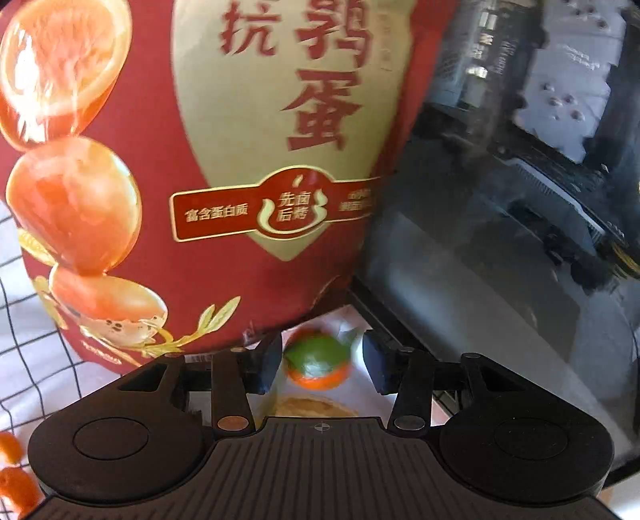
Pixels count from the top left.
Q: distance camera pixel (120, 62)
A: roughly 7.2 centimetres
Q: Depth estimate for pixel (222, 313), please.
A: roughly 17.0 centimetres
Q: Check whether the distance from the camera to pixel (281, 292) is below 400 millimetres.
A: yes
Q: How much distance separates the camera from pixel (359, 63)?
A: roughly 11.6 centimetres
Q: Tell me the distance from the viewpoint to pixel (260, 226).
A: roughly 14.6 centimetres
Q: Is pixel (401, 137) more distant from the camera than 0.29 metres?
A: no
